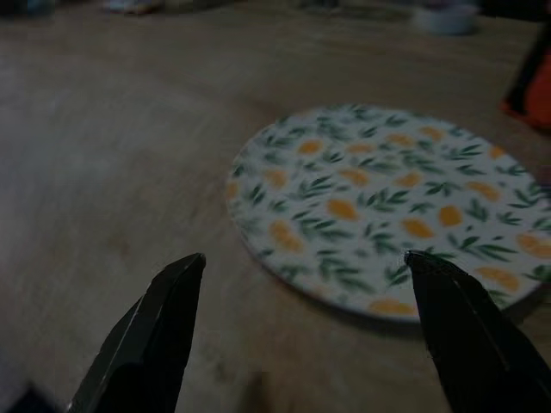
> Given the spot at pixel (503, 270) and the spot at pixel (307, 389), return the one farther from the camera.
The spot at pixel (503, 270).
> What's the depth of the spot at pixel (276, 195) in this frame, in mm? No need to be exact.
218 mm.
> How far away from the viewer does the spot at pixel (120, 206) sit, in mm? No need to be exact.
215 mm.
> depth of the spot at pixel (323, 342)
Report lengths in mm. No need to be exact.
151 mm.
